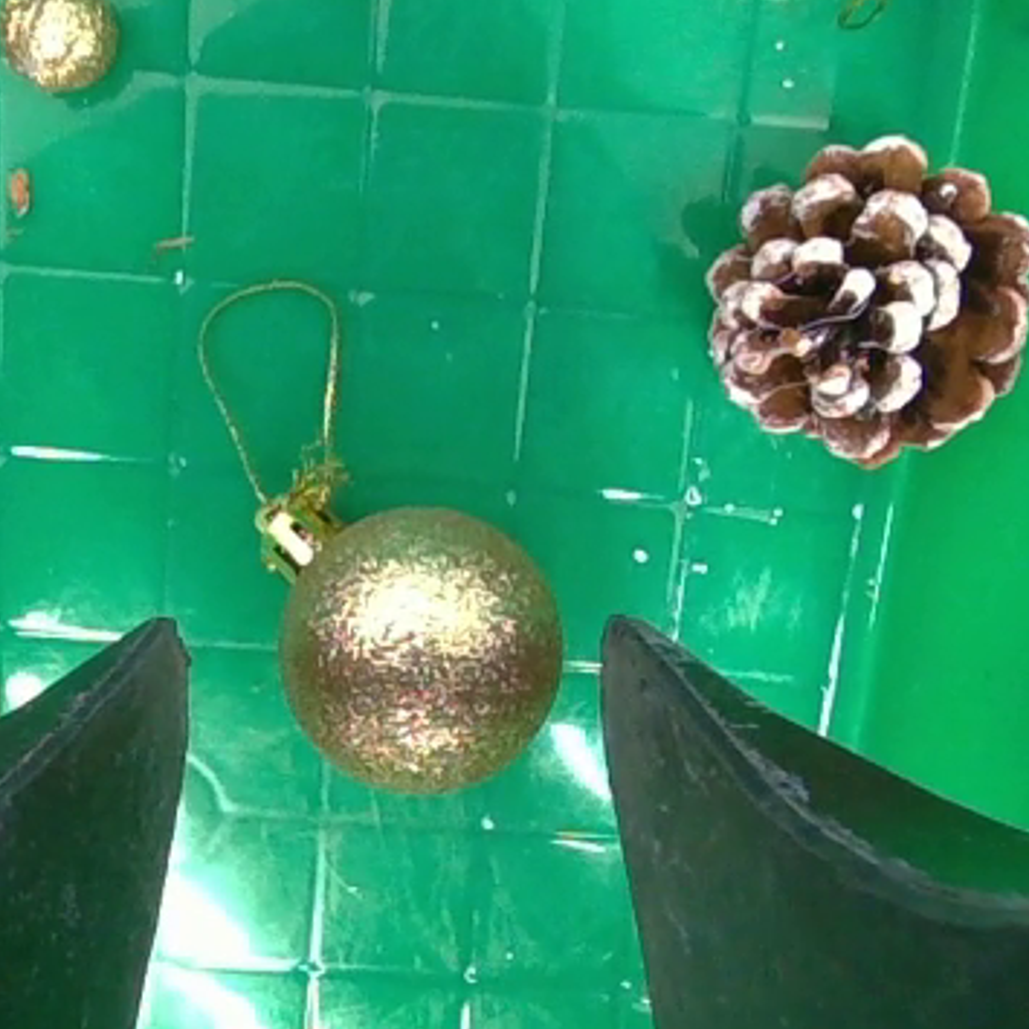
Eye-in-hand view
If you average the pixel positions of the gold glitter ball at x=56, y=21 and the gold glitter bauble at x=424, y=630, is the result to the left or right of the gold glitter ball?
right
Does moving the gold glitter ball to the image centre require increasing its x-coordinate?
yes
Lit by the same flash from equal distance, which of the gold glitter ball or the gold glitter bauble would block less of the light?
the gold glitter ball
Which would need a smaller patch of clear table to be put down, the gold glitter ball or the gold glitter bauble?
the gold glitter ball
